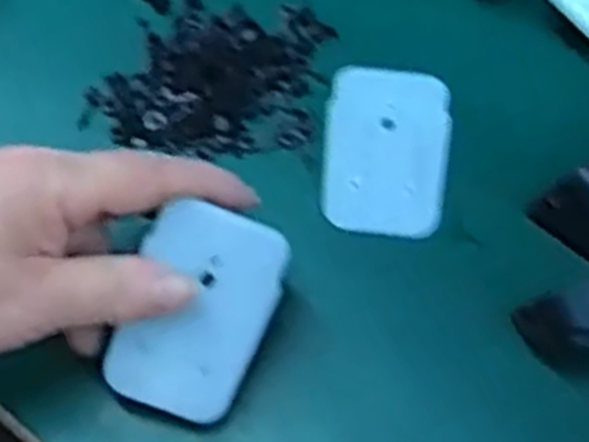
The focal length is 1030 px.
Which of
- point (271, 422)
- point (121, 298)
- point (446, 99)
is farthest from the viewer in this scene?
point (446, 99)

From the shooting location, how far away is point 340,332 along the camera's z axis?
382mm

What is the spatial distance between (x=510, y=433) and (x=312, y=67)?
0.531 feet

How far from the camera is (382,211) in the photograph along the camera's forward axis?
390 mm

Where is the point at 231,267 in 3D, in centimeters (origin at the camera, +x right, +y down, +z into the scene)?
(-2.1, 1.5, 34.1)

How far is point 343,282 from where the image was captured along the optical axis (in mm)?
385

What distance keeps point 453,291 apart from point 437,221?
28 mm

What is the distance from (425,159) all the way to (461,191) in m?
0.02

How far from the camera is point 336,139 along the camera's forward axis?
1.319ft

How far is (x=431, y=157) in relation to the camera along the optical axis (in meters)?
0.40

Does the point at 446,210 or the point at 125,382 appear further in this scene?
the point at 446,210

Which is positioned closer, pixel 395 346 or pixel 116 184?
pixel 116 184

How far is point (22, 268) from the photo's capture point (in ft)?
1.01

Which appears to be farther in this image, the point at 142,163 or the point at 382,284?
the point at 382,284

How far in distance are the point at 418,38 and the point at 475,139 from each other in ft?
0.17

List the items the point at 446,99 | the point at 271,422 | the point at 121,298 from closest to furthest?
the point at 121,298 < the point at 271,422 < the point at 446,99

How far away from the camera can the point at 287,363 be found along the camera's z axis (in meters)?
0.38

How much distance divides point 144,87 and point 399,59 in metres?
0.10

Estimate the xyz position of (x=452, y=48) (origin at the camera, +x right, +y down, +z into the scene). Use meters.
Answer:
(0.065, -0.071, 0.422)

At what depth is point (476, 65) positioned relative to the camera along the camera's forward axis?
418mm

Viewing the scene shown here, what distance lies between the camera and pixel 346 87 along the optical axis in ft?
1.35

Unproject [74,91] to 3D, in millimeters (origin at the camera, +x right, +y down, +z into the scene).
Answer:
(-87, -51, 410)
